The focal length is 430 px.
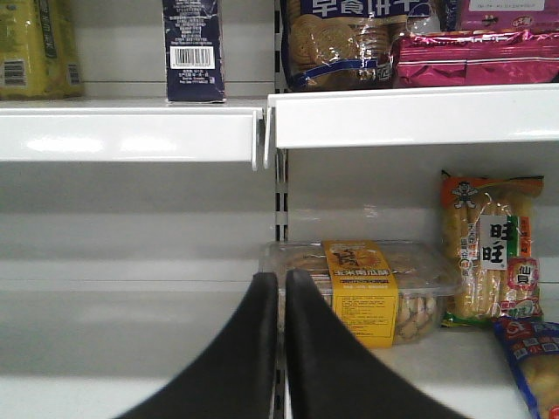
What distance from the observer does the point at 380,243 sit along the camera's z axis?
2.049 ft

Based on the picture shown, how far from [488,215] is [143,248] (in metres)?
0.495

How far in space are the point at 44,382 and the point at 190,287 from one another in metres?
0.236

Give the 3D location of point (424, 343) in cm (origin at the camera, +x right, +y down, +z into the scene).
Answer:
(17.6, 18.0, 53.3)

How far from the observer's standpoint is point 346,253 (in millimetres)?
572

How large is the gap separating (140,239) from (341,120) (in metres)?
0.494

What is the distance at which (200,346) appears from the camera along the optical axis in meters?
0.542

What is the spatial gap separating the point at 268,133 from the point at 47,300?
1.860ft

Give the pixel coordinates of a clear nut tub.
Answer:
[362, 292]

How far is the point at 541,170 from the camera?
1.998 ft

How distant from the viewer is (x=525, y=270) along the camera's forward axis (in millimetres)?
559

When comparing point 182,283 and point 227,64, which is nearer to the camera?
point 227,64

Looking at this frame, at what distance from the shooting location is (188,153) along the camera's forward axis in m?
0.261

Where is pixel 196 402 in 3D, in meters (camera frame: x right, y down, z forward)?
(-0.012, 0.029, 0.061)

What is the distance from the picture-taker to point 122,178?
0.634 metres

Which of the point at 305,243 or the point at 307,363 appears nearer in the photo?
the point at 307,363

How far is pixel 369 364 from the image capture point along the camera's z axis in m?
0.073

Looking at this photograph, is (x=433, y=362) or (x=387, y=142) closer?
(x=387, y=142)
